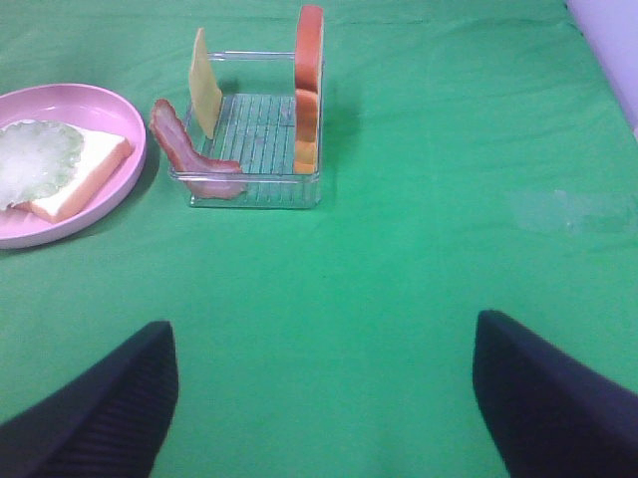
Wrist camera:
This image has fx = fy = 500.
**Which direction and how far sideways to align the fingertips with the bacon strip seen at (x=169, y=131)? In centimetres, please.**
12.3 centimeters left

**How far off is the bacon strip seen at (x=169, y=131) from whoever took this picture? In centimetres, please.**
about 43.5 centimeters

